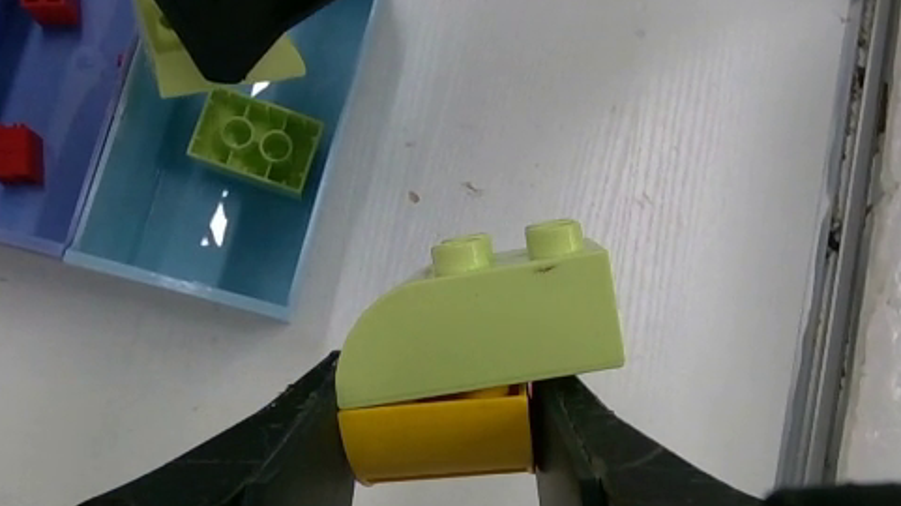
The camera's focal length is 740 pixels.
Please work out how wide the lego @ (480, 321) is. about 0.9 inches
In the real world, how long is the lego @ (480, 321)? about 1.6 inches
